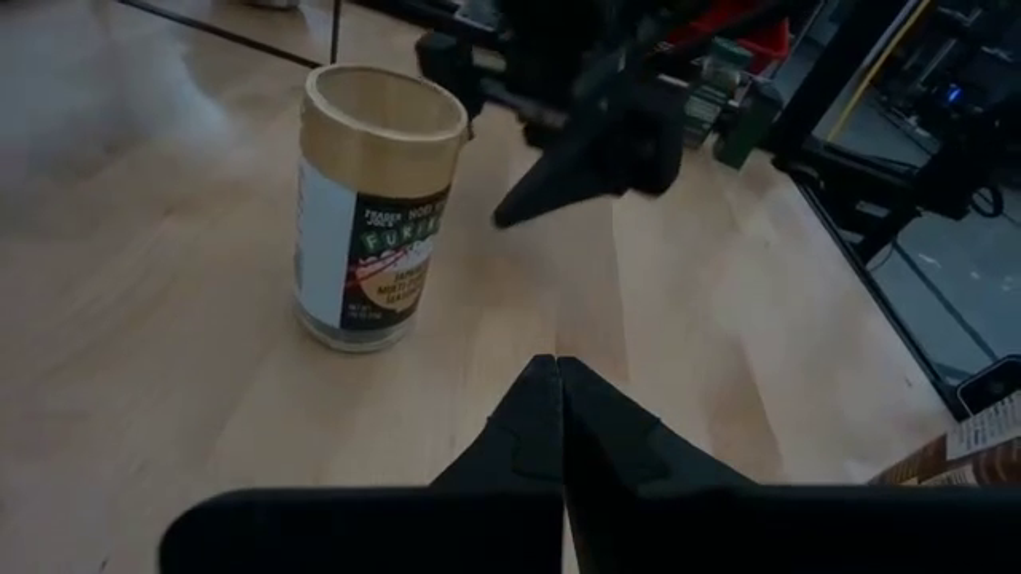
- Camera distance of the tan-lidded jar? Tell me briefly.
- Depth: 187 mm.
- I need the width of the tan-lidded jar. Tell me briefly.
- Close to 54 mm.
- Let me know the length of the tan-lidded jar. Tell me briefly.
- 122 mm end to end.
